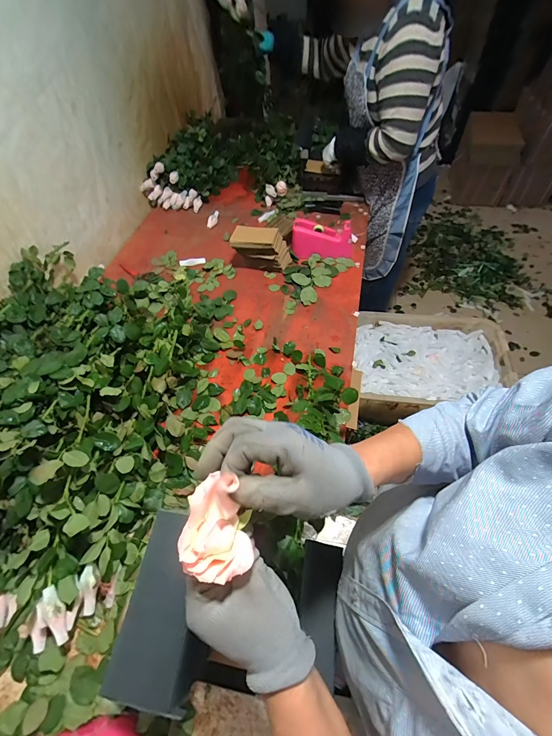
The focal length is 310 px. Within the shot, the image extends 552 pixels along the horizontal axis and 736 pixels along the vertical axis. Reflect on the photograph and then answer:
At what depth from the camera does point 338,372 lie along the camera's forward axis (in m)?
0.799

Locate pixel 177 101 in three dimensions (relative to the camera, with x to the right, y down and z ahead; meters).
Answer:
(-0.454, -1.221, 1.429)

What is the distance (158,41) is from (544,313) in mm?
2519

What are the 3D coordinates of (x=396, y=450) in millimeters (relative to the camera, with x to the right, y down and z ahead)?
(123, 84, 317)

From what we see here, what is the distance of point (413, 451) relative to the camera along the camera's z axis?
1.083 ft

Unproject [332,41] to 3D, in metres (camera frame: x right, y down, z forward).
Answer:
(0.207, -1.193, 1.140)

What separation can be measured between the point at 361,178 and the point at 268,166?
1.302 feet

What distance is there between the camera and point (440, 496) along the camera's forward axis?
0.962 ft

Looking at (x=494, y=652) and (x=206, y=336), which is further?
(x=206, y=336)

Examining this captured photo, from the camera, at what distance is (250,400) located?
2.492ft

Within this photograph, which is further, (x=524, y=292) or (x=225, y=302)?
(x=524, y=292)

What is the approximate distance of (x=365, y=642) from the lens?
0.312 metres

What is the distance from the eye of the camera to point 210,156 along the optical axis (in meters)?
1.415

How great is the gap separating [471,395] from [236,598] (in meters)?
0.335

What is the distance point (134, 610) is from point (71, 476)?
29.6cm

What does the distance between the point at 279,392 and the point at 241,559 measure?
542 millimetres

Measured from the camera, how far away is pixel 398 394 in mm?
1334

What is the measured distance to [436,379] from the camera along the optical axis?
1.351 metres

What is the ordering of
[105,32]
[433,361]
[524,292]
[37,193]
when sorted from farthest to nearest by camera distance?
[524,292]
[433,361]
[105,32]
[37,193]

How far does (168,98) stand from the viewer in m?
1.372

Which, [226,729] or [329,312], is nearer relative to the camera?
[226,729]

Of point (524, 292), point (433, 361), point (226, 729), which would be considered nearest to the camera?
point (226, 729)

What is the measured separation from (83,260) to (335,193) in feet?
3.303
